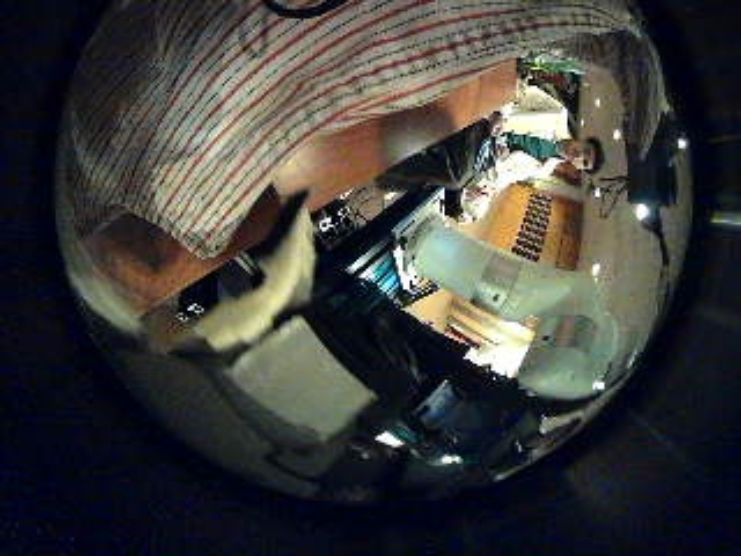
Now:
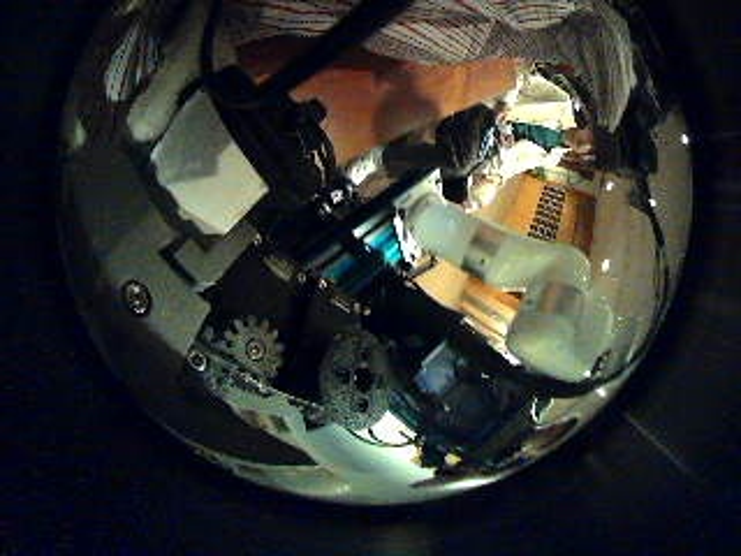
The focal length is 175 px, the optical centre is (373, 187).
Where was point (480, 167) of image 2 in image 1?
[475, 180]
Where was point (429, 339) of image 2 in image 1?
[432, 376]
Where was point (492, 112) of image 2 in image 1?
[489, 124]
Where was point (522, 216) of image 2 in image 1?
[509, 223]
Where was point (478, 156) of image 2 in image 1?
[473, 169]
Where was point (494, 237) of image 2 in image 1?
[508, 271]
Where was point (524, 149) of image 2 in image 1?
[519, 160]
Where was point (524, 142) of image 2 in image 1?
[519, 153]
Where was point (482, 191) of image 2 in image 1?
[476, 203]
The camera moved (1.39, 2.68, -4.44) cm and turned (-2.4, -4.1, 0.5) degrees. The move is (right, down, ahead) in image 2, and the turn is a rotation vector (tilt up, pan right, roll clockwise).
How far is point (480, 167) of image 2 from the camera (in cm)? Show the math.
Match in image 1: (475, 180)
Lens distortion: too large to triangulate
Depth ≈ 72.8 cm
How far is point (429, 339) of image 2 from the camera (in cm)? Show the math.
Match in image 1: (432, 376)
Lens distortion: too large to triangulate
Depth ≈ 24.1 cm
